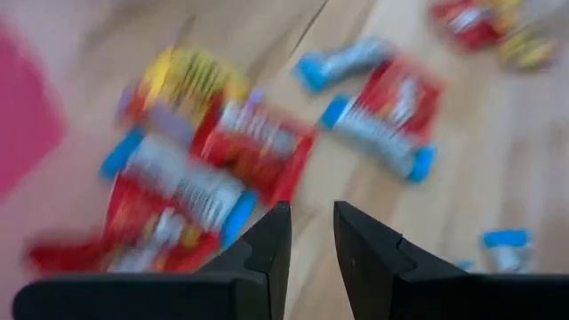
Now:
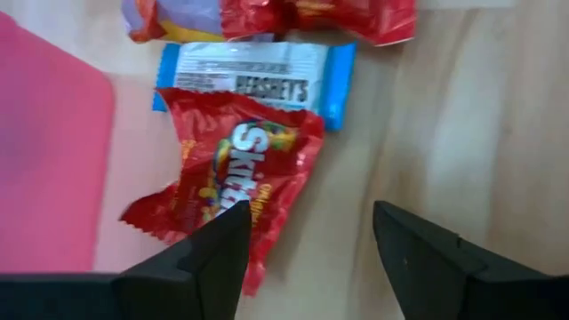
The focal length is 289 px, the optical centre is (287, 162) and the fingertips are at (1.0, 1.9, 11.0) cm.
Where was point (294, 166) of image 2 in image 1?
[191, 257]
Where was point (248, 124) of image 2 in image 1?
[175, 213]
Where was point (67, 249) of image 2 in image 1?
out of view
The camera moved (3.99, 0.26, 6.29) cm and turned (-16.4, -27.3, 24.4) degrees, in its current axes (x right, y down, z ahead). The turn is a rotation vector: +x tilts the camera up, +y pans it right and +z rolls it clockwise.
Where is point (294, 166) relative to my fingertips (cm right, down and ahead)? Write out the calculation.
Match in image 1: (191, 257)
Lens distortion: small
Without the rotation = (191, 257) rotated by (16.4, 27.3, -24.4) degrees = (358, 171)
Disparity in x = 358 - 294 = 64 px
Pixels from centre = 358 - 287 = 71 px
Depth = (focal length * move right - pixels from centre * move ahead) / disparity = (289 * 3.99 - 71 * 6.29) / 64 = (1153.11 - 446.59) / 64 = 706.52 / 64 = 11.0 cm
Right of the camera = (x - centre x) * depth / focal length = (294 - 287) * 11.0 / 289 = 0.3 cm
Down from the camera = (y - centre y) * depth / focal length = (166 - 162) * 11.0 / 289 = 0.2 cm
Offset = (right, down, depth) - fingertips = (0.3, 0.2, 11.0) - (1.0, 1.9, 11.0) = (-0.7, -1.7, 0.0) cm
Between the fingers? maybe
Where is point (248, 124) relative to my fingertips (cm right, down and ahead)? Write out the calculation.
Match in image 1: (175, 213)
Lens distortion: small
Without the rotation = (175, 213) rotated by (16.4, 27.3, -24.4) degrees = (327, 140)
Disparity in x = 327 - 248 = 79 px
Pixels from centre = 327 - 287 = 40 px
Depth = (focal length * move right - pixels from centre * move ahead) / disparity = (289 * 3.99 - 40 * 6.29) / 79 = (1153.11 - 251.6) / 79 = 901.51 / 79 = 11.4 cm
Right of the camera = (x - centre x) * depth / focal length = (248 - 287) * 11.4 / 289 = -1.5 cm
Down from the camera = (y - centre y) * depth / focal length = (124 - 162) * 11.4 / 289 = -1.5 cm
Offset = (right, down, depth) - fingertips = (-1.5, -1.5, 11.4) - (1.0, 1.9, 11.0) = (-2.5, -3.4, 0.4) cm
Between the fingers? no
